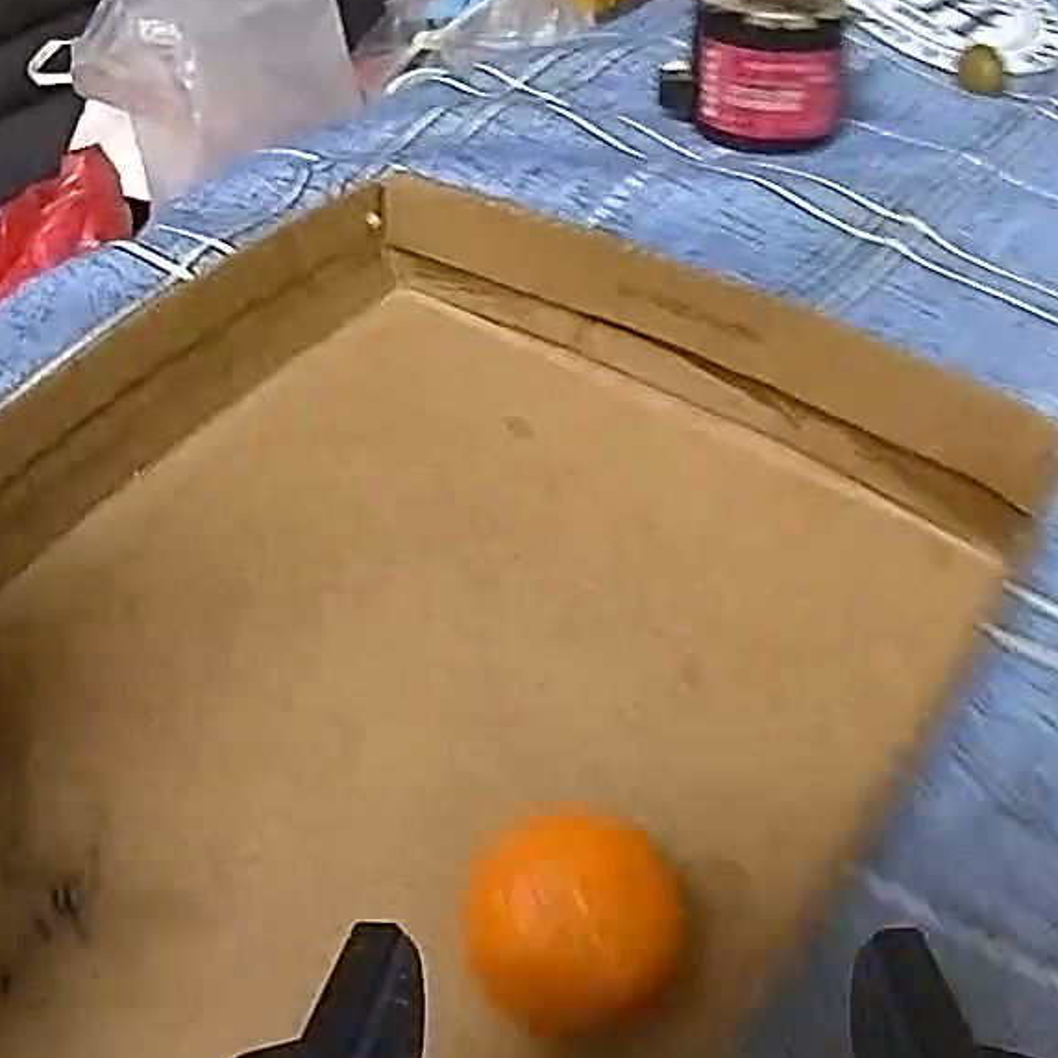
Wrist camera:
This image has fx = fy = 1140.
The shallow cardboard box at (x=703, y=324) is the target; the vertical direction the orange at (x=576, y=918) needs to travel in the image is up.
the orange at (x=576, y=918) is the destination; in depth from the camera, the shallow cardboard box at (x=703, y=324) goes closer
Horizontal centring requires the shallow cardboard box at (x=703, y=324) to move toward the left.
